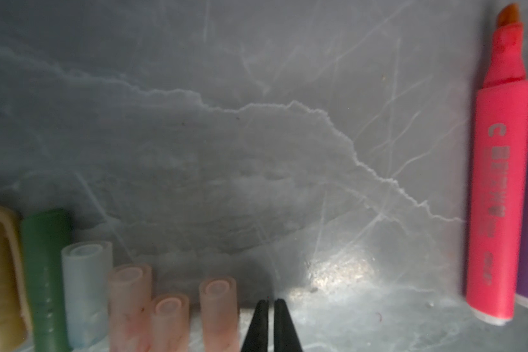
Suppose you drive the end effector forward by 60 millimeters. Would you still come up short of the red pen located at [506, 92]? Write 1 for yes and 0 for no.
0
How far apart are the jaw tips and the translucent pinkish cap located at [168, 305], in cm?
4.4 centimeters.
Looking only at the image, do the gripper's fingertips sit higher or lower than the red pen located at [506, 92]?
Lower.
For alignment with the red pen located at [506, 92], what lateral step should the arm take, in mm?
Right by 91 millimeters.
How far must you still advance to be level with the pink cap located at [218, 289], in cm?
0.6 centimeters.
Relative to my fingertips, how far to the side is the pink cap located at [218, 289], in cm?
Left by 2.3 centimeters.
